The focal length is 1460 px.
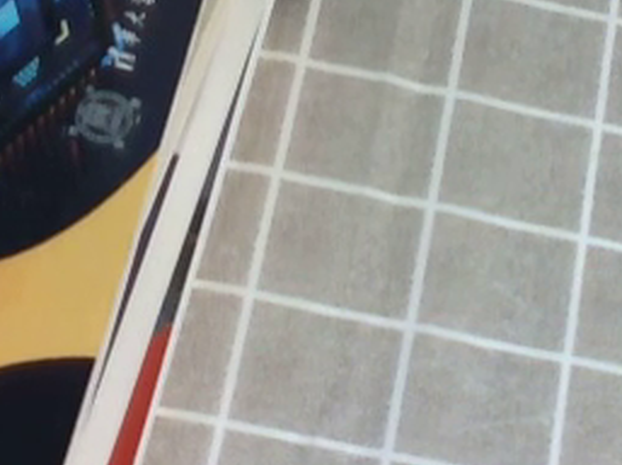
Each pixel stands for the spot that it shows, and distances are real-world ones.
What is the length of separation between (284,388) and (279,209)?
0.178 feet

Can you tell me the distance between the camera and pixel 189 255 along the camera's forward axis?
38.9 centimetres

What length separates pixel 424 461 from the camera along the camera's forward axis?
41.7cm

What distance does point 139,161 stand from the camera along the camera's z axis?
0.334 meters

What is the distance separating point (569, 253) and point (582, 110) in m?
0.048

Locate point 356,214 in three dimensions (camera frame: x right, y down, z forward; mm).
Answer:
(14, -5, 439)

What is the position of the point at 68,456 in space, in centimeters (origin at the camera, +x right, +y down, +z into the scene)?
(-5.0, 4.7, 31.2)

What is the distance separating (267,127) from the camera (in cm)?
44.6

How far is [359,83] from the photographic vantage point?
0.454 meters

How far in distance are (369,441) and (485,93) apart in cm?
11.7

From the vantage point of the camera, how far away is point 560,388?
42.7 cm

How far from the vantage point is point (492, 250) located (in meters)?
0.440

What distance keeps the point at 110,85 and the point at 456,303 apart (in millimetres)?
140

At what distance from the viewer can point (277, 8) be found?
1.510 feet

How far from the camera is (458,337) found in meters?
0.430

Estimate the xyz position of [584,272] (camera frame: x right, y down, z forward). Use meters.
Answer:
(0.083, 0.012, 0.440)

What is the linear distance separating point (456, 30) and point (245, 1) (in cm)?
8.4

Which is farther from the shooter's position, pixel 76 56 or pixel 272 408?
pixel 272 408
